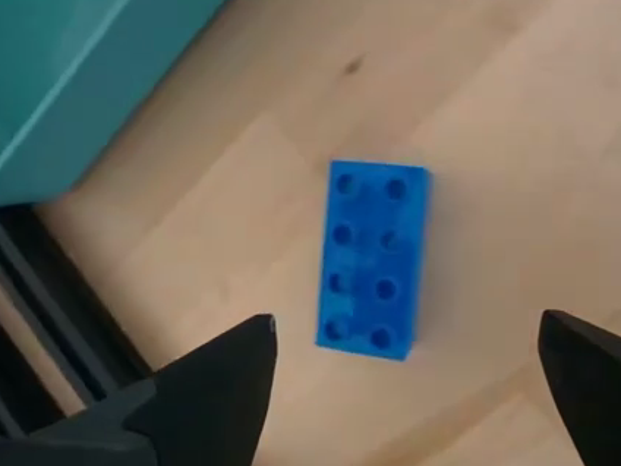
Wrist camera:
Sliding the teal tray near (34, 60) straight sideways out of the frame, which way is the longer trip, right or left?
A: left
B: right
B
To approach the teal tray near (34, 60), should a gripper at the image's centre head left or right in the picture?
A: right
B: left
B
